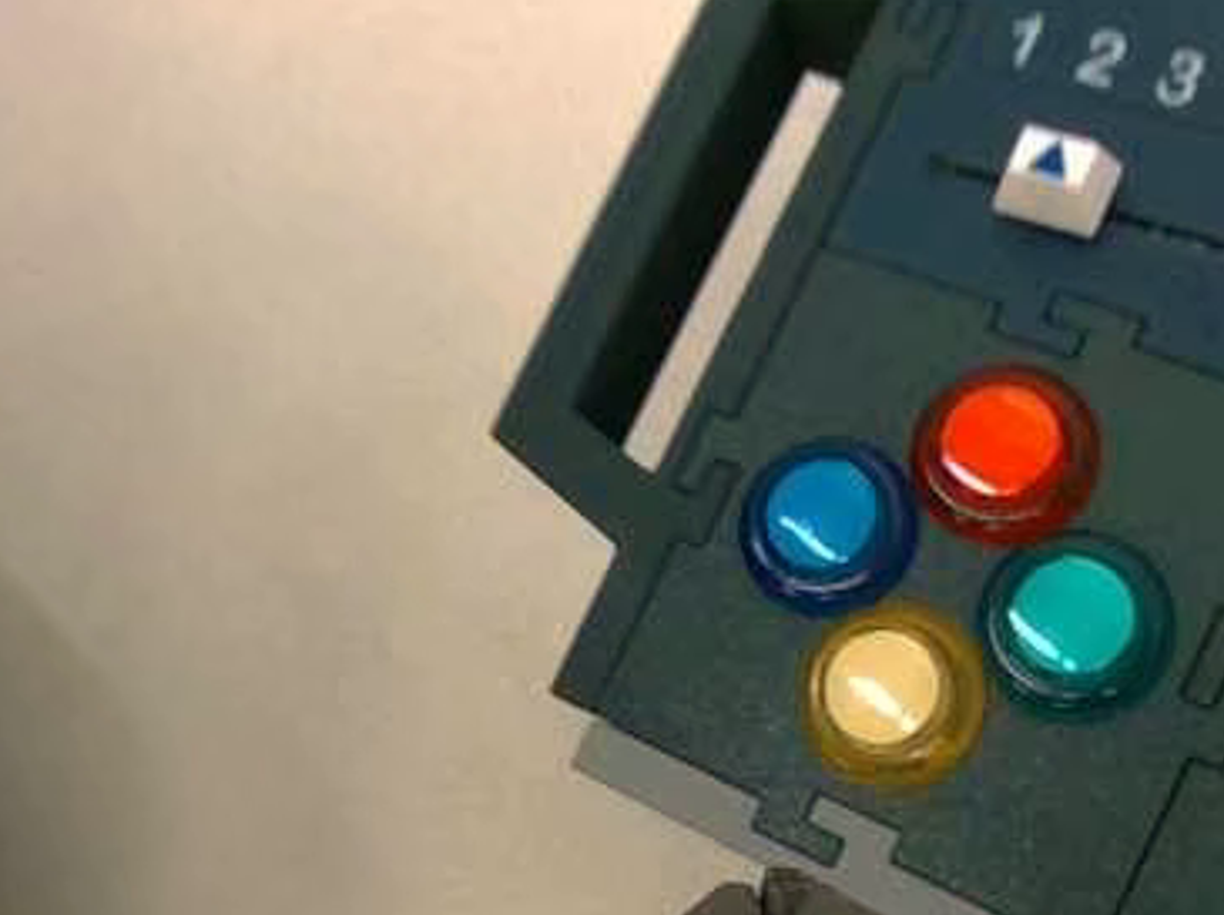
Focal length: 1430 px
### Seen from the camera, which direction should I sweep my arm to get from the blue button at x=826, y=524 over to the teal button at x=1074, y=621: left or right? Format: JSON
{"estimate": "right"}

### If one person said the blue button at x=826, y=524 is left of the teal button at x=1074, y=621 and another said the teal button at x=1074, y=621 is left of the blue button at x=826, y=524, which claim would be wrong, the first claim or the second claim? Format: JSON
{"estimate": "the second claim"}

